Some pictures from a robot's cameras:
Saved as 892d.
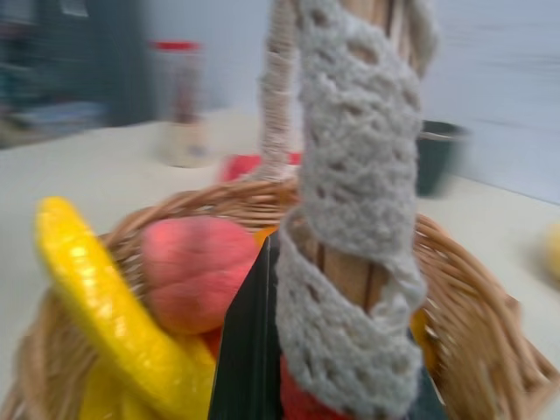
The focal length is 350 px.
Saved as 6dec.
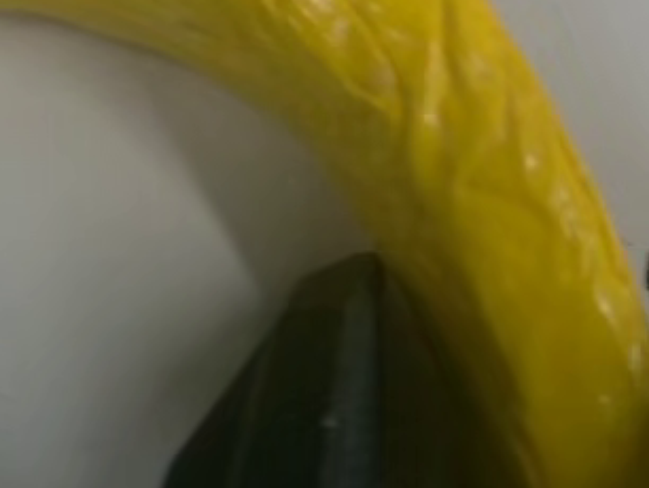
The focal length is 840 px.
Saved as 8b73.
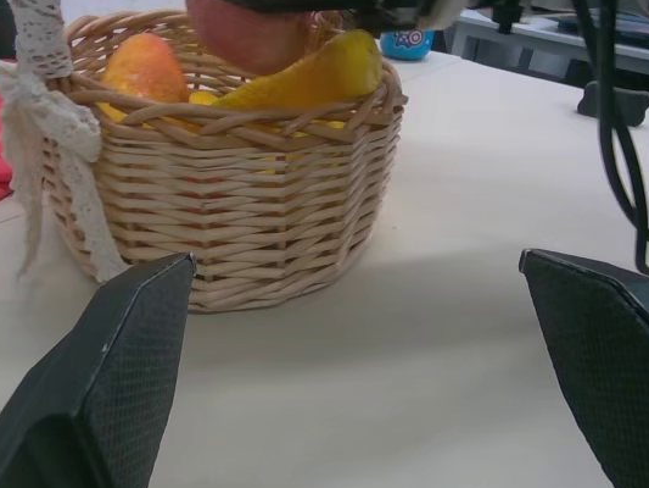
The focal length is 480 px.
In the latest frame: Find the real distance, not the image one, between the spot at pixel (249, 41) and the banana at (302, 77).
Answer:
3 cm
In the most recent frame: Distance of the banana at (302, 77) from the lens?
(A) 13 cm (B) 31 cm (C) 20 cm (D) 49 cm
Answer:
C
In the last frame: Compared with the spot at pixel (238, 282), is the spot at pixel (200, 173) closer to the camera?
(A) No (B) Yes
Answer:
B
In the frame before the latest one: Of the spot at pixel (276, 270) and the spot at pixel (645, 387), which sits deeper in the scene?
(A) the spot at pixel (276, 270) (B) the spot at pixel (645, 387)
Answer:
A
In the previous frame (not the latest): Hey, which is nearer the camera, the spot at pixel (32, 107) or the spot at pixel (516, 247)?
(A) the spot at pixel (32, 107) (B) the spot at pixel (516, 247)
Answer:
B
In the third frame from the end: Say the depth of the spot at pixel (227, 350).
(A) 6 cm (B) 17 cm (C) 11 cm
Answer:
A
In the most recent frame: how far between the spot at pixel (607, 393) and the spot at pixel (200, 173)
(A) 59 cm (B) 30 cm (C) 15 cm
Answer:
C
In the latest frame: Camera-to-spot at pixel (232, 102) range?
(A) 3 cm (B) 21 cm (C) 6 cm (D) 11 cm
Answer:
B
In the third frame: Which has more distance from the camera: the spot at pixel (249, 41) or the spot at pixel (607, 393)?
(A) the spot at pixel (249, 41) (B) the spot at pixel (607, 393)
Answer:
A
